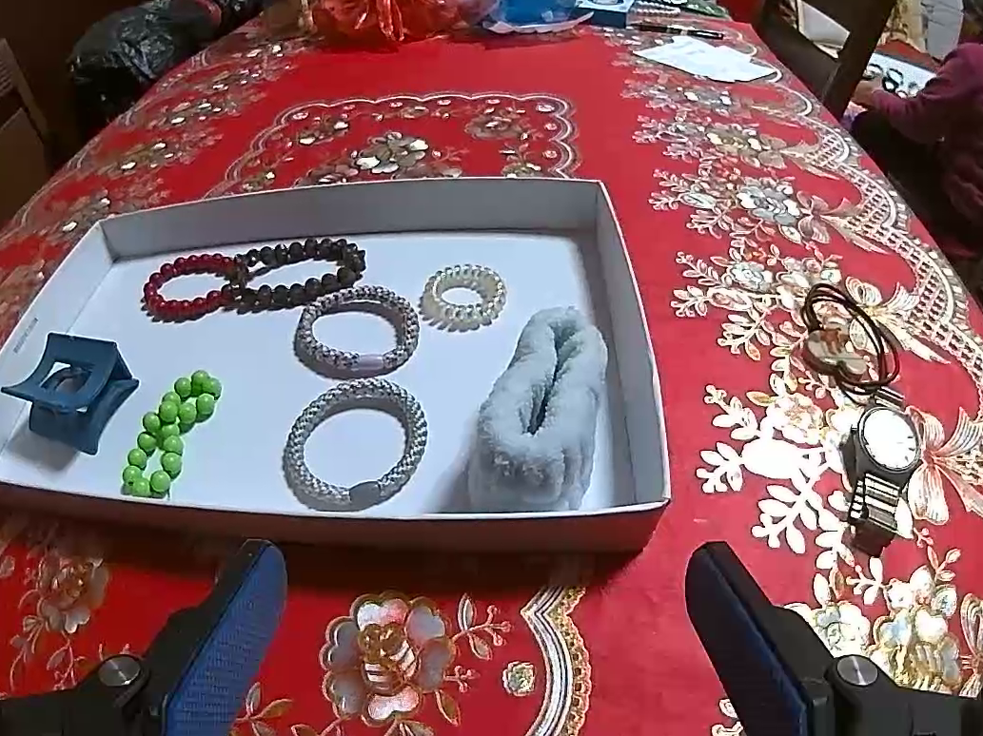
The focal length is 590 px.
### If the photo were rotated a quarter turn counterclockwise, would the wristwatch end up nearer the bottom or top?
A: bottom
B: top
B

### Where should a robot be, right or left of the wristwatch, to push it away from the side edge of the picture it's nearest?
A: left
B: right
B

